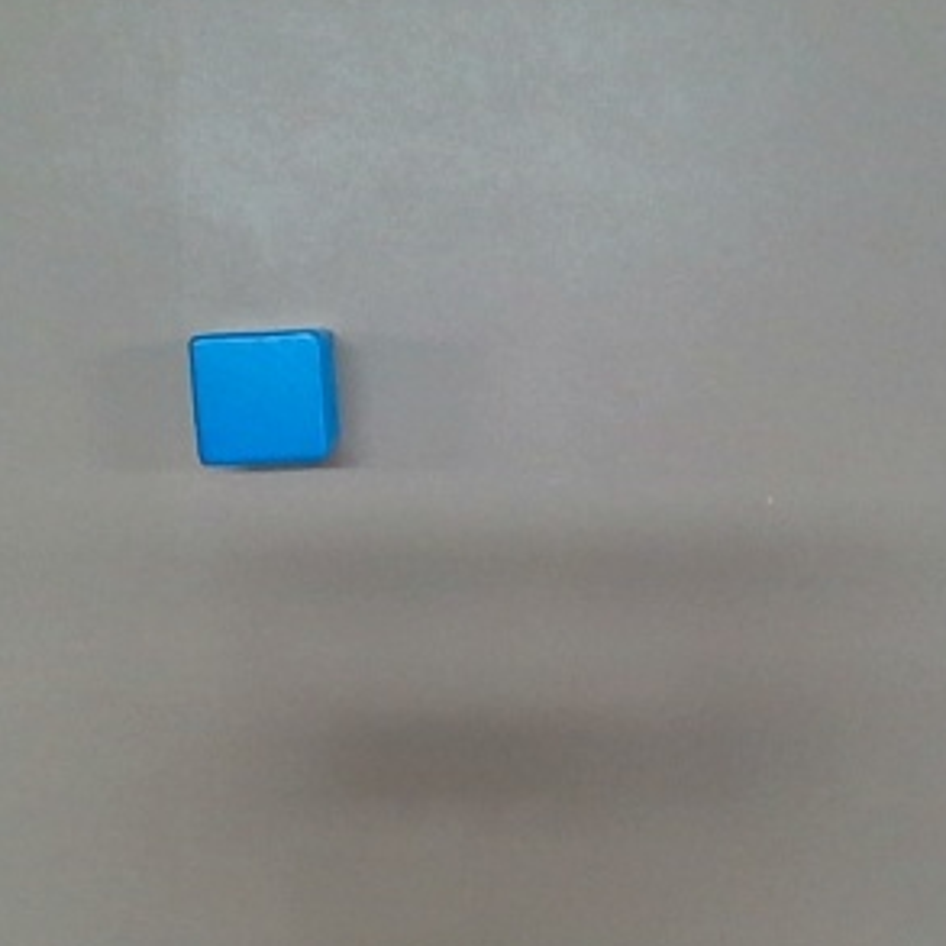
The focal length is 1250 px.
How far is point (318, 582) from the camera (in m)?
0.540
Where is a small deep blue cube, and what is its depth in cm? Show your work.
Pixel: (259, 382)
Opposite edges: (195, 402), (337, 396)
Span in pixels = √((337 - 195)² + (402 - 396)²) = 142 px
True span ≈ 5.4 cm
Depth = focal length · true span / span in pixels = 1250 · 5.4 / 142 = 47.5 cm
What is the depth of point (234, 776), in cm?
55.9
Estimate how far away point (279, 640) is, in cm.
54.5
